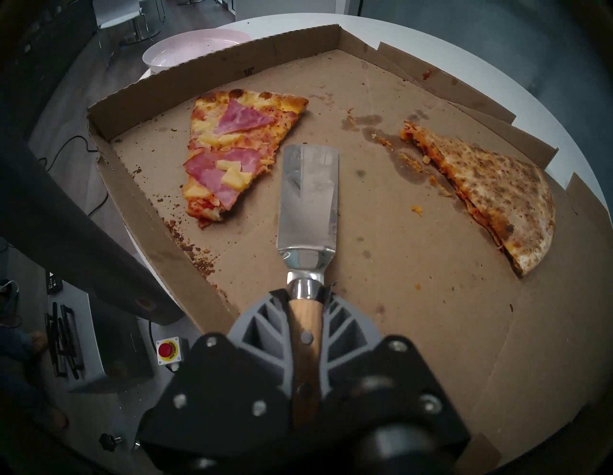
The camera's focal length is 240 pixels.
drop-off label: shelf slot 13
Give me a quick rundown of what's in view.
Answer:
A gripper is holding a wooden-handled metal spatula over an open cardboard pizza box on a round white table. Two slices are in the box, one topped with ham and the other lying with its browned crust underside up. A pink plate sits behind the box, and there are cables and a red button on a yellow box in the background.
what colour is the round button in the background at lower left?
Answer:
The button is red.
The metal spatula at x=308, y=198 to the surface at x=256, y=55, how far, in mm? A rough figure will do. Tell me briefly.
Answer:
Around 286 mm.
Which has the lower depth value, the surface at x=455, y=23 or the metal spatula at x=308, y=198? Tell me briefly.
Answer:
the metal spatula at x=308, y=198
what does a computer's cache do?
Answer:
It keeps frequently used data close at hand so it can be fetched faster.
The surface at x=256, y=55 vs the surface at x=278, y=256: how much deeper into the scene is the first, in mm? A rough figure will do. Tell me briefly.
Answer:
Roughly 128 mm.
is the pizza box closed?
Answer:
No, it's open.
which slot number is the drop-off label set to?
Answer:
It's set to slot 13.
